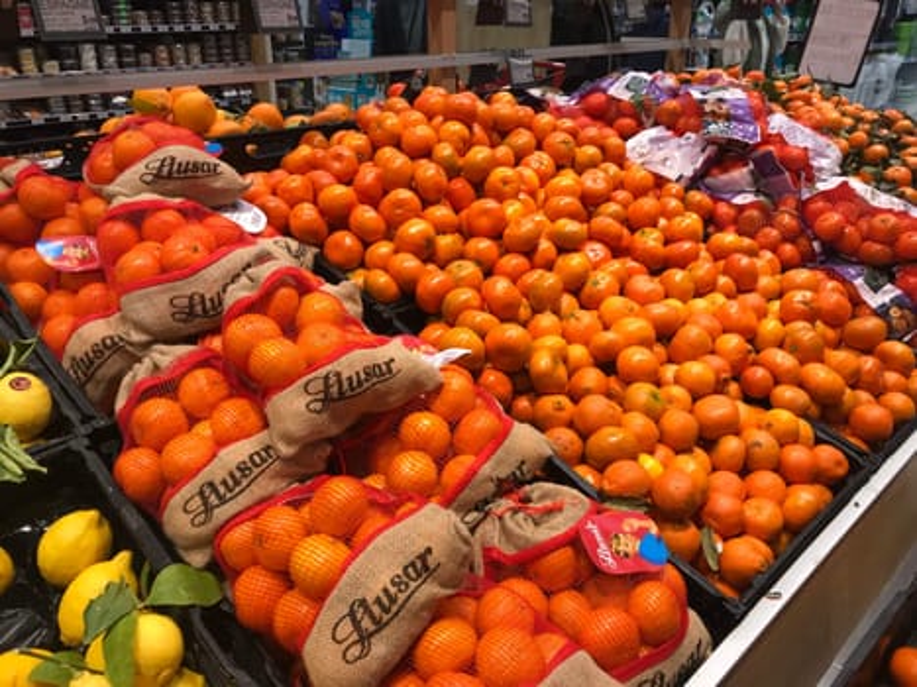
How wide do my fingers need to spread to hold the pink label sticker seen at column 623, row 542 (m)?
roughly 0.090 m

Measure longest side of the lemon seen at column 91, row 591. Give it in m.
roughly 0.100 m

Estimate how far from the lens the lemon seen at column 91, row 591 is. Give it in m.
roughly 0.940 m

